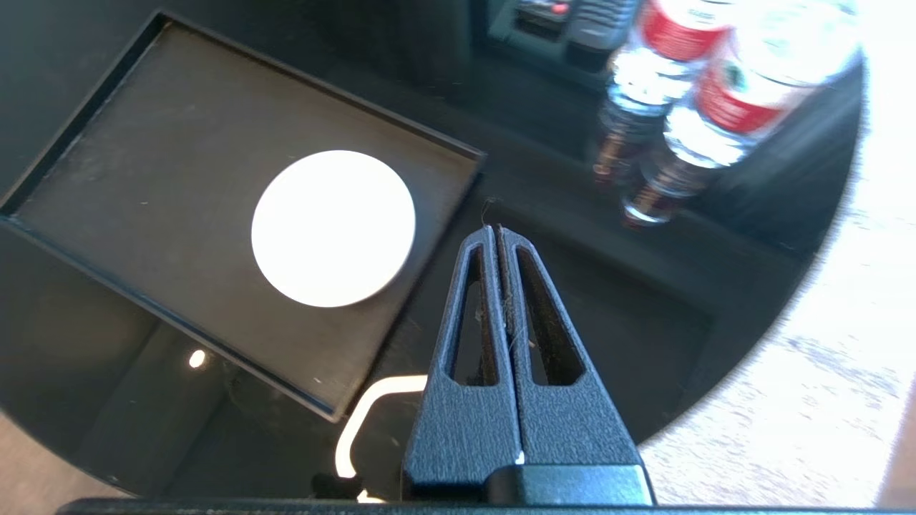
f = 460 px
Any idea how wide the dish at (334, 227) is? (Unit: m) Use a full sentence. The true width of the dish at (334, 227) is 0.124 m.
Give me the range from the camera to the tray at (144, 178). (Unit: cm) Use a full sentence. Relative to the camera, the tray at (144, 178) sits at a depth of 41.4 cm.
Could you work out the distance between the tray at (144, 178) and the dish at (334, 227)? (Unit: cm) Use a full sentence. A straight line from the tray at (144, 178) to the dish at (334, 227) would be 19.7 cm long.
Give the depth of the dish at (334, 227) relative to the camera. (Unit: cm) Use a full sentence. Looking through the camera, the dish at (334, 227) is about 36.9 cm away.
